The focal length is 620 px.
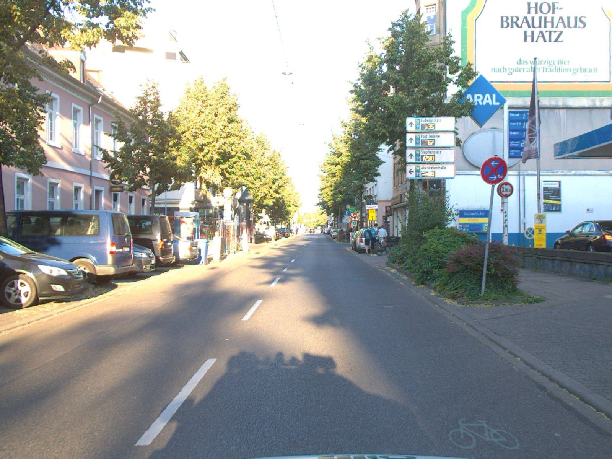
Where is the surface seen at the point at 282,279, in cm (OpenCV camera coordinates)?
(-69, 141, 1858)

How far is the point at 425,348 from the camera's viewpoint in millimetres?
7896

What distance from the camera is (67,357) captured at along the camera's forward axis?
7609 millimetres

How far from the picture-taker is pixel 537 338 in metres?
8.29

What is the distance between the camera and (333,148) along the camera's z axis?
165 ft

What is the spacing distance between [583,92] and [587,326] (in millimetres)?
30130

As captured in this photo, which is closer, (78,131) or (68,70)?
(68,70)

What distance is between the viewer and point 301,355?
7.42m

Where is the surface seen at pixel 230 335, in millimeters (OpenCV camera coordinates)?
(-1060, 1420, 8750)

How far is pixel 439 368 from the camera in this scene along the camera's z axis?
675cm

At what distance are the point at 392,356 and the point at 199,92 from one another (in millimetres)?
36214

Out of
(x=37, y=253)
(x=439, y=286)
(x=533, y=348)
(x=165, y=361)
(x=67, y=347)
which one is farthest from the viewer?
(x=439, y=286)

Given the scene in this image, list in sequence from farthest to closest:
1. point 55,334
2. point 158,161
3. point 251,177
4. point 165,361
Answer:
point 251,177 > point 158,161 > point 55,334 > point 165,361

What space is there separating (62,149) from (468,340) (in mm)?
26398

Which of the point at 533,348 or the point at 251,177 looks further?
the point at 251,177

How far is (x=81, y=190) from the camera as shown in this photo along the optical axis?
108ft

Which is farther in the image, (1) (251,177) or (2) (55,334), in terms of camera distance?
(1) (251,177)

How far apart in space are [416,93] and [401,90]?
177 centimetres

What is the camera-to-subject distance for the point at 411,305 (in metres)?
12.4

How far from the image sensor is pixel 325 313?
11159mm

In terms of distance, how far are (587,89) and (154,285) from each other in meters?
28.6

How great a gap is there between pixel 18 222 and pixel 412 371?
13279 millimetres

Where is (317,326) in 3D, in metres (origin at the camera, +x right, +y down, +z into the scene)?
(0.18, 1.45, 9.66)
